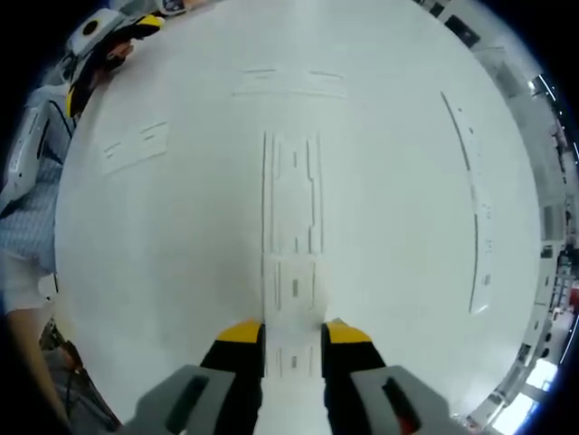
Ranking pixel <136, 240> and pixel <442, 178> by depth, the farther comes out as pixel <442, 178>.
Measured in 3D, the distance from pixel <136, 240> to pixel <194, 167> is 7.8 cm.
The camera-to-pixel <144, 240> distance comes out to 11.9 cm.
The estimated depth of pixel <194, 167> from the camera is 12.4 cm.
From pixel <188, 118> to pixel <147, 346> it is 20.7 cm.
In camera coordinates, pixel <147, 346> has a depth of 11.3 cm.
